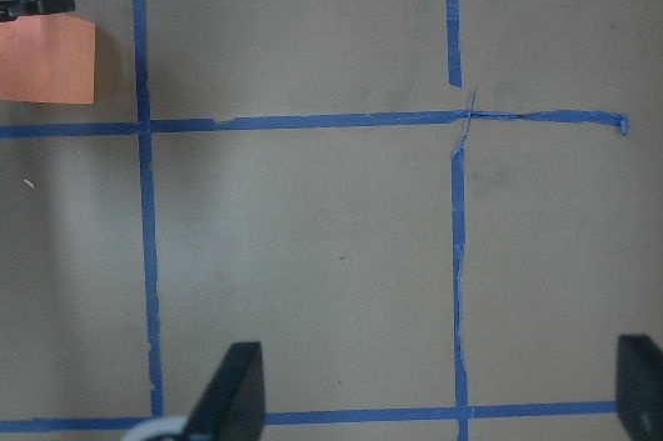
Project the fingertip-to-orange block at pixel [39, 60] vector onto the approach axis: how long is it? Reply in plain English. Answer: 9.4 inches ahead.
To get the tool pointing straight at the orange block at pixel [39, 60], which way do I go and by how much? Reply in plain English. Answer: Just 10.0 inches left and 3.5 inches up.
